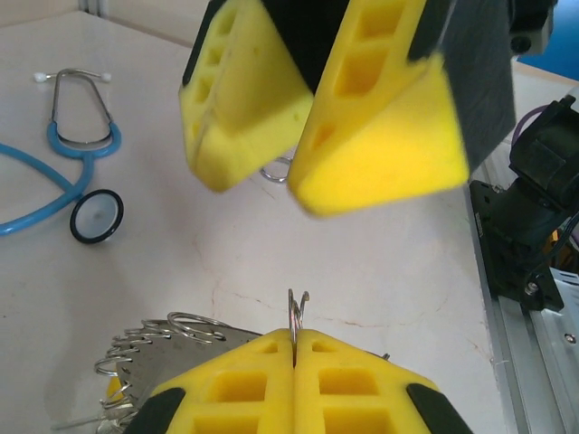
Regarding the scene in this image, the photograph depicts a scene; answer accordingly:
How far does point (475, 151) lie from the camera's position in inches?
3.14

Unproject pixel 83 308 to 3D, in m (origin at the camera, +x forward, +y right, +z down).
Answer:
(0.238, -0.139, 0.062)

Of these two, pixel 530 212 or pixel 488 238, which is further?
pixel 488 238

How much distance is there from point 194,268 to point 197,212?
0.215 ft

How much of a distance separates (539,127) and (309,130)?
1.146 feet

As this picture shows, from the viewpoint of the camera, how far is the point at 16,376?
0.659 feet

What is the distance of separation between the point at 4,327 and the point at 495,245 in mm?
433

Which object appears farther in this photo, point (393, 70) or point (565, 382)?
point (565, 382)

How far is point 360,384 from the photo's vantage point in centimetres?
7.2

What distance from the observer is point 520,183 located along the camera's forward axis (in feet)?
1.211

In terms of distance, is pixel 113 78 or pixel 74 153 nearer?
pixel 74 153

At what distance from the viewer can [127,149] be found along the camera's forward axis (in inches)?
14.72

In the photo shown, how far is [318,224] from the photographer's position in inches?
13.99

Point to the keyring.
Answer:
(293, 312)

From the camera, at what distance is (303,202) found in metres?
0.077

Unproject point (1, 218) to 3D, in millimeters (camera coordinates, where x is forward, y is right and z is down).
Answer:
(276, -226, 1)

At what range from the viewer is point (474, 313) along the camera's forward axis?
0.314 meters
